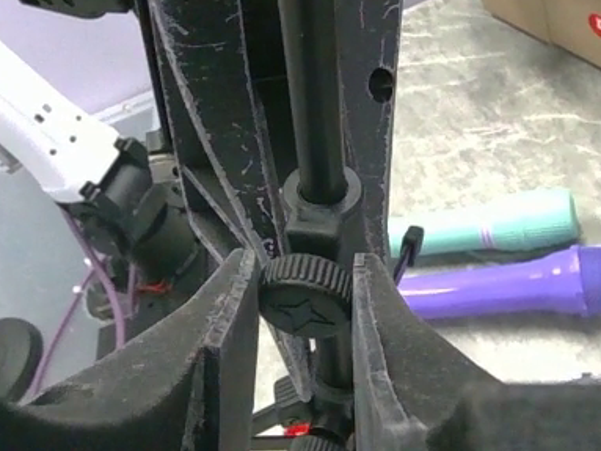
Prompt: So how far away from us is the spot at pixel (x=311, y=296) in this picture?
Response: 0.147 m

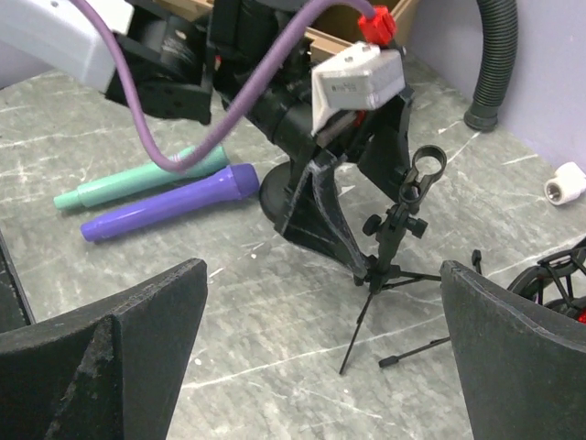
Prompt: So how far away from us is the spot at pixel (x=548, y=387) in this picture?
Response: 0.067 m

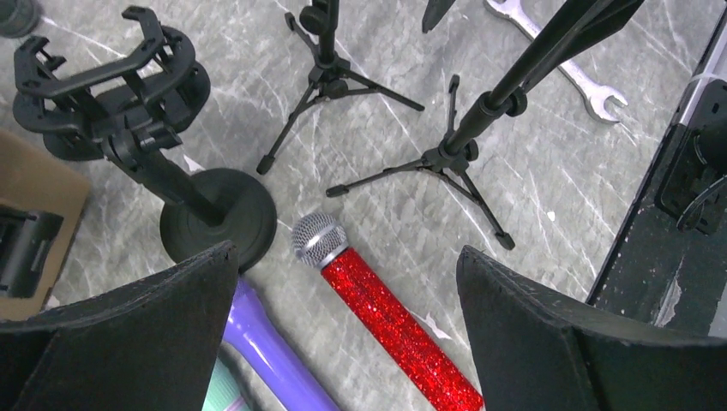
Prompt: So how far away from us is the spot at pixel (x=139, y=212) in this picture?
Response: 0.366 m

